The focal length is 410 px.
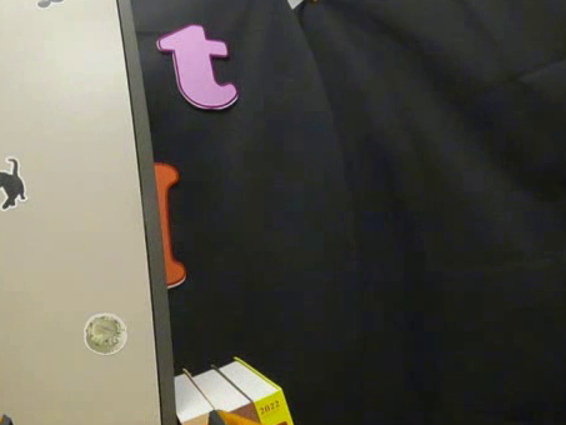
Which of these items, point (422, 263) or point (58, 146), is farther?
point (422, 263)

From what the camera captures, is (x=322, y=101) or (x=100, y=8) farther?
(x=322, y=101)

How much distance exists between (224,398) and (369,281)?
615 mm

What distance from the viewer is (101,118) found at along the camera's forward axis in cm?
38.9

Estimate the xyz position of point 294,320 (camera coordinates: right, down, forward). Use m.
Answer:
(0.040, 0.288, 0.946)

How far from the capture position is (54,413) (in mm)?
315

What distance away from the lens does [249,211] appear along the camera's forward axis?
37.38 inches

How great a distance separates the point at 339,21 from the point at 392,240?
0.707 meters

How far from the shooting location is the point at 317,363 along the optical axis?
94.9cm

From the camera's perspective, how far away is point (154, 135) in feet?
2.922

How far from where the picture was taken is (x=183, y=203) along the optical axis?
0.891m

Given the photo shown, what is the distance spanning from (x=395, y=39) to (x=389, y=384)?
0.919 meters

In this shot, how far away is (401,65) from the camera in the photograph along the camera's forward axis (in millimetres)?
908

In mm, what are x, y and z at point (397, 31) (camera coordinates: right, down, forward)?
(339, -488, 891)

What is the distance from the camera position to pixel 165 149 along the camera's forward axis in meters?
0.896

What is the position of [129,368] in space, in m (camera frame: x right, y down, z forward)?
(-0.146, 0.183, 0.360)

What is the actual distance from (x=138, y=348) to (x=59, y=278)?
4.59 inches

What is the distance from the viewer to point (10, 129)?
338 mm

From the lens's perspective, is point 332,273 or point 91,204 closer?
point 91,204

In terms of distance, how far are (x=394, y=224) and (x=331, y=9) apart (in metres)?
0.735

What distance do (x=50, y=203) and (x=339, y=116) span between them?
0.901 meters
